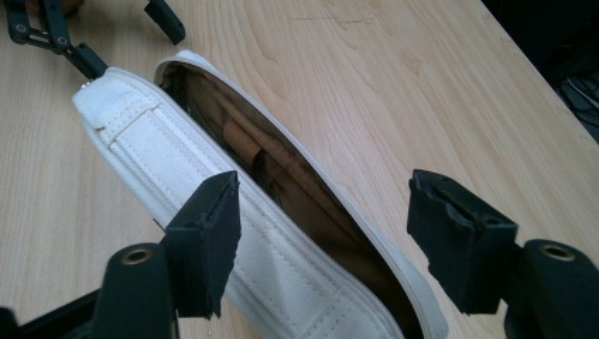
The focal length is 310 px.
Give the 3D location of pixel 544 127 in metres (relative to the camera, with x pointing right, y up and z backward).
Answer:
(0.278, 0.047, -0.345)

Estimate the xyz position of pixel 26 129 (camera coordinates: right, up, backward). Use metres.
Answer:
(-0.209, 0.031, -0.234)

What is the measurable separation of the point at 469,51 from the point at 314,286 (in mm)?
397

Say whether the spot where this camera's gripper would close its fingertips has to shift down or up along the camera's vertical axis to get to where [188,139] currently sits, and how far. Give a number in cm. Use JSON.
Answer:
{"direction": "up", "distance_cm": 2.0}

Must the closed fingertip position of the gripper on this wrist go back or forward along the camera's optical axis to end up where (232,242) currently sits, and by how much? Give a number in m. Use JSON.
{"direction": "back", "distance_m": 0.025}

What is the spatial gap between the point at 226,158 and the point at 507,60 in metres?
0.423

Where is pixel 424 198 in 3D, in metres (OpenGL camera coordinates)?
(0.036, -0.008, -0.088)

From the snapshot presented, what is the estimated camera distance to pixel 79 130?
24.1 cm

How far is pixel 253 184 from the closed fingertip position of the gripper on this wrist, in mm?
33

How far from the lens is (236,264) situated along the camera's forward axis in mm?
119

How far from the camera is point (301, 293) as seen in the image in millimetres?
115

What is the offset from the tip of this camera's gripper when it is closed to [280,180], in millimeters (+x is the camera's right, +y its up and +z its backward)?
(-18, 1, -47)

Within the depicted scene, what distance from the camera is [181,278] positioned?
0.067m

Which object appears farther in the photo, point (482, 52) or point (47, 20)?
point (482, 52)

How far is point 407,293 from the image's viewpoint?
12.2cm

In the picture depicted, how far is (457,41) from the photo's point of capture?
1.296 ft

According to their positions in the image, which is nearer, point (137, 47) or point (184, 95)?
point (184, 95)

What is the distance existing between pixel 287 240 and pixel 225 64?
23.3 centimetres

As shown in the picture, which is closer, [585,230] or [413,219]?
[413,219]

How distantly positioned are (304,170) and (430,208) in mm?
69

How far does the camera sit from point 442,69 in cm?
36.1

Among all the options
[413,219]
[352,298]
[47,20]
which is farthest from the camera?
[47,20]

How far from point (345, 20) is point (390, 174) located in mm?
211

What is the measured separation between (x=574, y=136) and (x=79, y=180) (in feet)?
1.613

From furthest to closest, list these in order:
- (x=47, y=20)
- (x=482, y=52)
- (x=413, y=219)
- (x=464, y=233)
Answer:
1. (x=482, y=52)
2. (x=47, y=20)
3. (x=413, y=219)
4. (x=464, y=233)

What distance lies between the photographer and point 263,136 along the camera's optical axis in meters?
0.153

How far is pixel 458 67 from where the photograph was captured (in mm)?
369
